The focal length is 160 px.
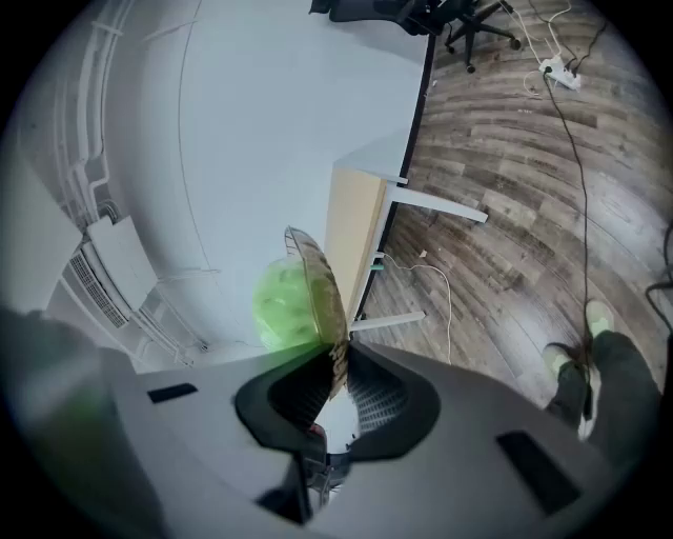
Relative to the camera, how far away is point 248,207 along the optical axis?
1.30m

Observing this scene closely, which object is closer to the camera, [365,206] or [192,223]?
[365,206]

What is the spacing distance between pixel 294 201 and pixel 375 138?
35.91 inches

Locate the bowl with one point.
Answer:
(318, 283)

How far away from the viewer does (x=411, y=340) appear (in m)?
1.38

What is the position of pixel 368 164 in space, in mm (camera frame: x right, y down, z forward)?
(269, -922, 1276)

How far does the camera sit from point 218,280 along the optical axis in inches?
66.99

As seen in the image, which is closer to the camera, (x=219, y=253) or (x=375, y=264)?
(x=219, y=253)

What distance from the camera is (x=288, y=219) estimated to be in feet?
4.78

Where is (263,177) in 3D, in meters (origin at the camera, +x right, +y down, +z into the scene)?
(-0.637, -0.759, 1.168)

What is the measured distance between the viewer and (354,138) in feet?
3.64

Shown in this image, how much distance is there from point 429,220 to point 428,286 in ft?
1.78

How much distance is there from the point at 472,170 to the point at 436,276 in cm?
79.2

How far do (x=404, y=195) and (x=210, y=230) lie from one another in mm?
1713

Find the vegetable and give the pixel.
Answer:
(281, 308)

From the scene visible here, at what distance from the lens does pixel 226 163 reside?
101.5 centimetres

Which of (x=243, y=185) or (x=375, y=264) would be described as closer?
(x=243, y=185)

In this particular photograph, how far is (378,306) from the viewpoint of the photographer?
6.717ft

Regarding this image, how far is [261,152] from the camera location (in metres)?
1.04
